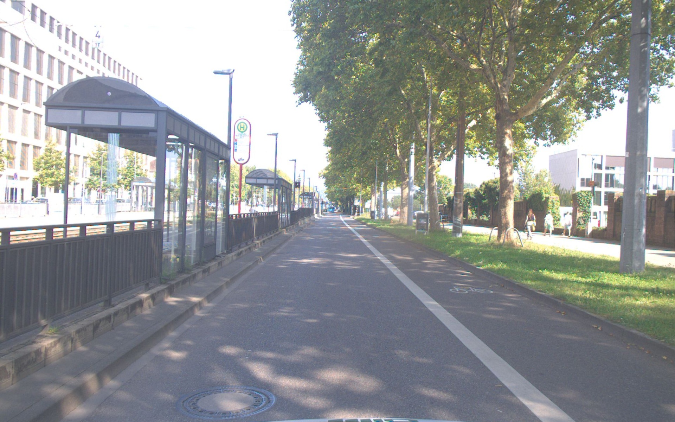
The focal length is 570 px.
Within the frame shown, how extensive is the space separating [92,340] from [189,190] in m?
4.60

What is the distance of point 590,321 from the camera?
7.82 meters

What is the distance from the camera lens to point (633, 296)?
31.7 feet

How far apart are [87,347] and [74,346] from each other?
0.80 feet

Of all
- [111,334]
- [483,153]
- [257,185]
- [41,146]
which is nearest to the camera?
[111,334]

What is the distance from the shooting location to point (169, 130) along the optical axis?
344 inches

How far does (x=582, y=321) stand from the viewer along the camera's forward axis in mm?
7810

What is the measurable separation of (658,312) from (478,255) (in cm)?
848

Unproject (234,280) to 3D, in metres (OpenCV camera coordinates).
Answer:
(-2.18, 1.40, 11.39)

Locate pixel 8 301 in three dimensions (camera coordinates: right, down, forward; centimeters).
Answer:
(-264, 71, 448)

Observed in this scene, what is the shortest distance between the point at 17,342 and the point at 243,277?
7634 millimetres

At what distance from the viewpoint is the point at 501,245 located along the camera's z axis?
2164cm

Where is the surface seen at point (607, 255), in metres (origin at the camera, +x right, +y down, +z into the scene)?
(8.98, 1.54, 19.25)

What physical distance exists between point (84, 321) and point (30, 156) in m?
70.7

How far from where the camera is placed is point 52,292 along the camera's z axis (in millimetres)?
5197

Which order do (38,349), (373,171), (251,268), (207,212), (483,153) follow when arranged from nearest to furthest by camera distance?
(38,349) → (207,212) → (251,268) → (483,153) → (373,171)

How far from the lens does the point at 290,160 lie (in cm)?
4329

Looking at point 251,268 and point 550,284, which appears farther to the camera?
point 251,268

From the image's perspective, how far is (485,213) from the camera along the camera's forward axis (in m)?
59.3

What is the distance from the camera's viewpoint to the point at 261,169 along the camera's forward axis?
29.2 meters

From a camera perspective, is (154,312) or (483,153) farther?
(483,153)

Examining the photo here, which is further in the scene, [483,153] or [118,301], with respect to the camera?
[483,153]

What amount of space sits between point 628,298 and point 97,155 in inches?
2842
